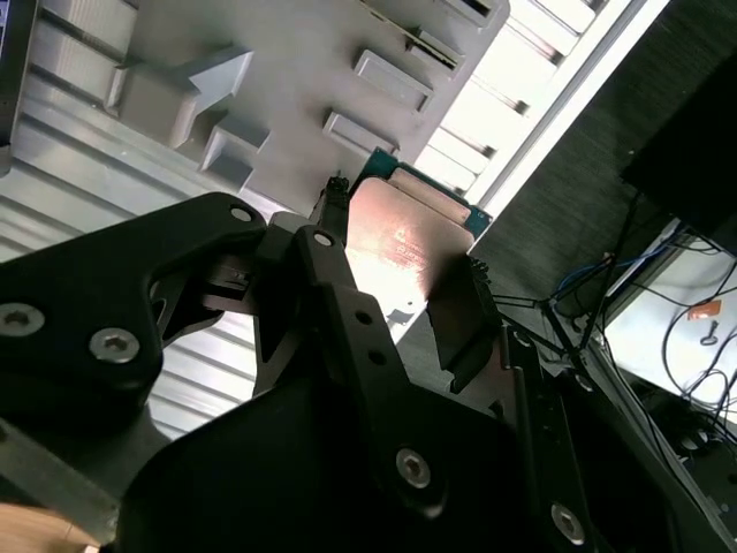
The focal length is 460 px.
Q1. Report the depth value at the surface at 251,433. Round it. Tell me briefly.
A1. The depth of the surface at 251,433 is 6 centimetres.

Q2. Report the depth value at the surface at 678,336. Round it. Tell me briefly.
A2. The depth of the surface at 678,336 is 134 centimetres.

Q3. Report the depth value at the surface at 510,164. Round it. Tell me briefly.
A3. The depth of the surface at 510,164 is 37 centimetres.

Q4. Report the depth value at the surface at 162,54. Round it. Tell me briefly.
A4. The depth of the surface at 162,54 is 32 centimetres.

